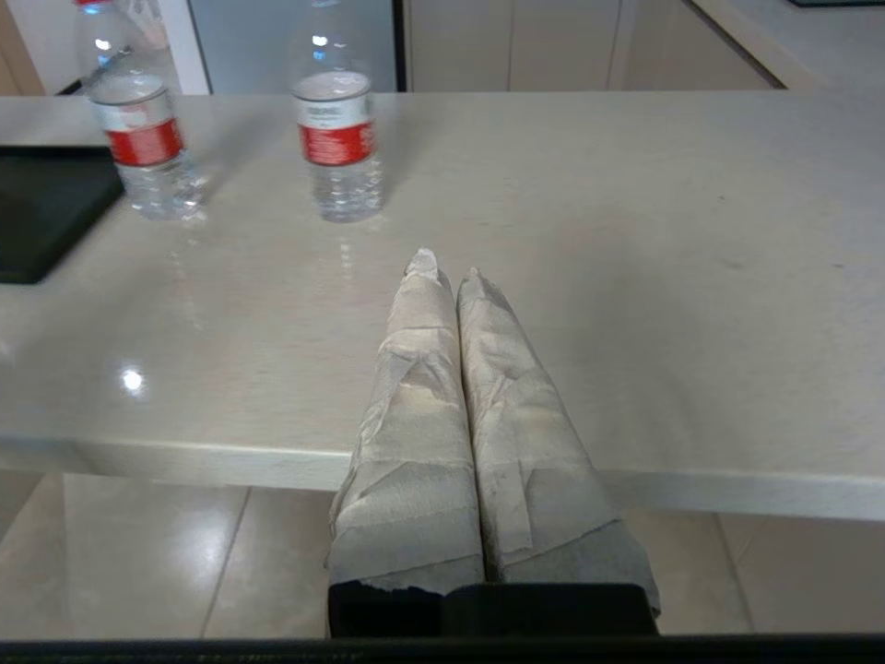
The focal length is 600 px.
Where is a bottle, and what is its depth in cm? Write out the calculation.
Location: (332, 77)
Endpoints: (297, 115), (370, 106)
Span in the image = √((370 - 297)² + (115 - 106)²) = 74 px
True span ≈ 6.0 cm
Distance from the camera = focal length · true span / span in the image = 600 · 6.0 / 74 = 48.6 cm
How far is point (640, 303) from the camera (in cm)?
44.3
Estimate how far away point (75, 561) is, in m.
1.219
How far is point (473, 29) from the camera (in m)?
1.830
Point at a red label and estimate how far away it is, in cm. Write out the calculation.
Location: (147, 146)
Endpoints: (111, 151), (180, 138)
Span in the image = √((180 - 111)² + (151 - 138)²) = 70 px
True span ≈ 6.0 cm
Distance from the camera = focal length · true span / span in the image = 600 · 6.0 / 70 = 51.4 cm
